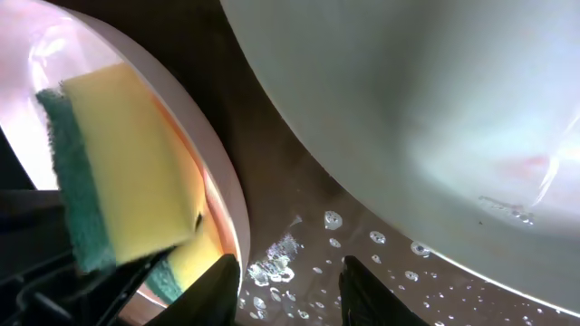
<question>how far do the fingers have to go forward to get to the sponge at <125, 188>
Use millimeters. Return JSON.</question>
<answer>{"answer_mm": 8}</answer>
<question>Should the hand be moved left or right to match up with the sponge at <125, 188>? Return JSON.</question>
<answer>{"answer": "left"}</answer>
